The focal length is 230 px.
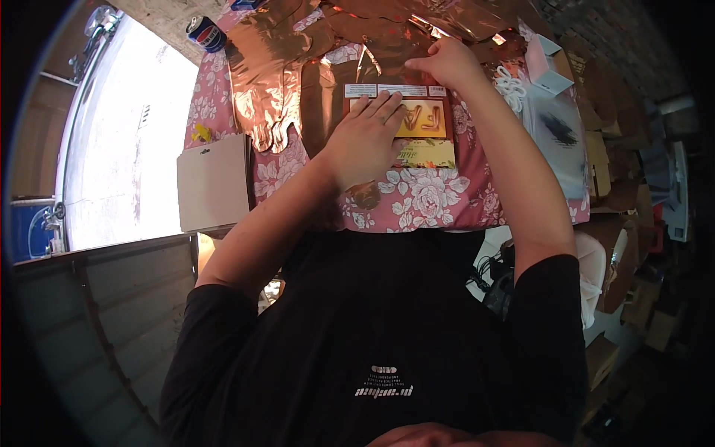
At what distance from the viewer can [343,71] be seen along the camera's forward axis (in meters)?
0.373

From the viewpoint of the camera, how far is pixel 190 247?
1.160 metres

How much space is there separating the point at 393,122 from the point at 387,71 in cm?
13.1

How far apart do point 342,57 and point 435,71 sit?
7.67 inches

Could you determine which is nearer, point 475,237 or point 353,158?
point 353,158

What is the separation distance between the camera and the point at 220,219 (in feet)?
1.251

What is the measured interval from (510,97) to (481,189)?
0.206 meters

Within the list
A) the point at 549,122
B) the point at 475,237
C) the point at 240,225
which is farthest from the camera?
the point at 475,237

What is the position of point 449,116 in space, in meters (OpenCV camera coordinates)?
(0.159, -0.178, 0.362)

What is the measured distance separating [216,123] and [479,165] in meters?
0.533

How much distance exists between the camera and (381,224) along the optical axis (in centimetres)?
38.7

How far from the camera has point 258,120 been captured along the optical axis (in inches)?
14.89

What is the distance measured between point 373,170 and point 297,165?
142mm

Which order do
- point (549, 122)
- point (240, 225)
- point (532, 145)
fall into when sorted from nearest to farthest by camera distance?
point (532, 145) < point (240, 225) < point (549, 122)

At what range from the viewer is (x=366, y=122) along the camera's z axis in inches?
12.94

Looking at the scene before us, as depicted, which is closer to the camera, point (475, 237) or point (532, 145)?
point (532, 145)

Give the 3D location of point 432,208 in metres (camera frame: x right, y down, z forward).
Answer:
(0.122, -0.012, 0.378)

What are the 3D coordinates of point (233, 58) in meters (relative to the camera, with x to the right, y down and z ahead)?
(-0.303, -0.372, 0.382)

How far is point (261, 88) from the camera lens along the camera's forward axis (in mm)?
376

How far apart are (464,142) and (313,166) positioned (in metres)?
0.272

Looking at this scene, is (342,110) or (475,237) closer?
(342,110)

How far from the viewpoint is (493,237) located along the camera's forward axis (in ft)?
2.462

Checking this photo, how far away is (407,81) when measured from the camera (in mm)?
376
